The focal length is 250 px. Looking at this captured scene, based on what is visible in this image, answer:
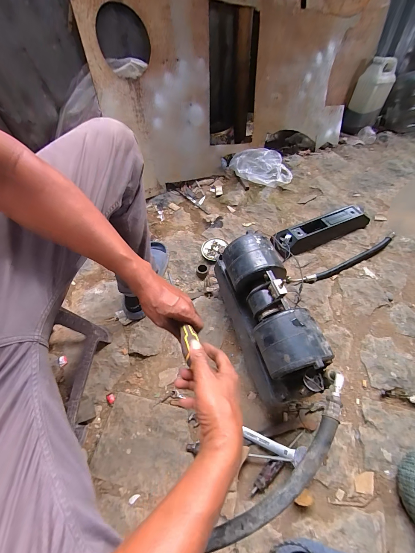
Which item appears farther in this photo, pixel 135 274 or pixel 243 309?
pixel 243 309

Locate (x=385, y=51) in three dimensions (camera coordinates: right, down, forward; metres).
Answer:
(0.913, -1.154, 1.264)

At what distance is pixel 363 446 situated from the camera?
584 millimetres

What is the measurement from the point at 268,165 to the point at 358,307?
71.3cm

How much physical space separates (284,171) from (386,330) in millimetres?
801

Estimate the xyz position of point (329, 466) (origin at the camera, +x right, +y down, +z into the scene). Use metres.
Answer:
(0.281, 0.437, 0.565)

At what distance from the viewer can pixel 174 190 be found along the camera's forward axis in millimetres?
1117

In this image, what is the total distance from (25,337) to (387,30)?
6.651ft

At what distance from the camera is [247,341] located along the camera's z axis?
0.59 metres

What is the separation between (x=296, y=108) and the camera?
1.16 metres

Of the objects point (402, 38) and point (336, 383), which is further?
point (402, 38)

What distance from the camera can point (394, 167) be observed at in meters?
1.14

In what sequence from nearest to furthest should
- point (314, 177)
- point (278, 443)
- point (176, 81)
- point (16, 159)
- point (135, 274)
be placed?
1. point (16, 159)
2. point (135, 274)
3. point (278, 443)
4. point (176, 81)
5. point (314, 177)

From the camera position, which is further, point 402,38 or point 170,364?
point 402,38

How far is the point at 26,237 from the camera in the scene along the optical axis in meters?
0.36

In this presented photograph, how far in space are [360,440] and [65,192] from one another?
79.5 centimetres

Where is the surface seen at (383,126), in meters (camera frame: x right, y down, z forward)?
(1.024, -0.875, 1.433)

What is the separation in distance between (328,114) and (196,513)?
61.87 inches

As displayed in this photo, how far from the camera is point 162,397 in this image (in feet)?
2.18

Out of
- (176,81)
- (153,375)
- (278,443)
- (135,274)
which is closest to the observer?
(135,274)

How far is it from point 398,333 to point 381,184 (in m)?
0.71

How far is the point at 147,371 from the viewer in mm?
705

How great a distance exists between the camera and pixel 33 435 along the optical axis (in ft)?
0.93
